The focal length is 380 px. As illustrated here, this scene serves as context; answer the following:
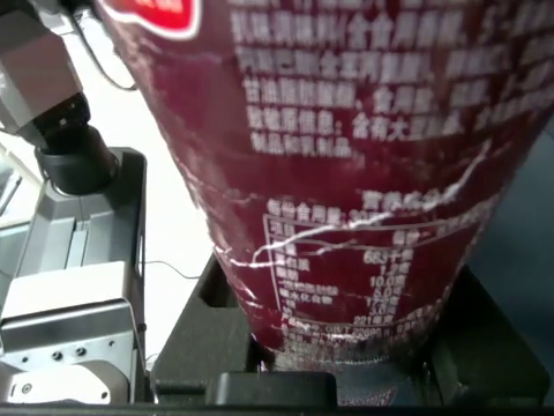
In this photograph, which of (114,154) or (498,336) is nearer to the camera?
(498,336)

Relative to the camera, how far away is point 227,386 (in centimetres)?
6.7

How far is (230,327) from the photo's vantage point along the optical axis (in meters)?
0.082

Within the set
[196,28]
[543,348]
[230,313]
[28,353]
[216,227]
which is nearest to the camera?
[196,28]

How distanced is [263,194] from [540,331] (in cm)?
24.5

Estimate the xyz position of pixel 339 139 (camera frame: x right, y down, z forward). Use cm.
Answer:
(0.7, -0.8, 4.1)

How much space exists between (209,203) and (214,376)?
3.6 centimetres

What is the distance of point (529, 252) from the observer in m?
0.249

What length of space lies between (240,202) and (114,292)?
0.408m

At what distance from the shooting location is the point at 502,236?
260 millimetres

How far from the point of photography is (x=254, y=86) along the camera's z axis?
0.129 ft

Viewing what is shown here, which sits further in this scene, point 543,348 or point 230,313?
point 543,348

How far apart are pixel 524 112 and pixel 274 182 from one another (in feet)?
0.098

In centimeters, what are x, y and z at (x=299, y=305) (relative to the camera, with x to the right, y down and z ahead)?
(0.4, 1.6, 6.4)

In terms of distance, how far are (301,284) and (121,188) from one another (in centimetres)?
48.8

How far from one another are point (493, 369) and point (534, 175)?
10.79 inches

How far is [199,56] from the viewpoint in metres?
0.039

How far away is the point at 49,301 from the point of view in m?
0.411

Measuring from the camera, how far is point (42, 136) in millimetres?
405

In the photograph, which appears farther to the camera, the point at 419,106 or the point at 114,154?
the point at 114,154

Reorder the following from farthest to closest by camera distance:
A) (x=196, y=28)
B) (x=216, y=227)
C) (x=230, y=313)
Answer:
1. (x=230, y=313)
2. (x=216, y=227)
3. (x=196, y=28)

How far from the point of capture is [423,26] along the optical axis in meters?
0.034

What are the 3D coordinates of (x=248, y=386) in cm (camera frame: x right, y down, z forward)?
(-0.5, 3.1, 6.7)
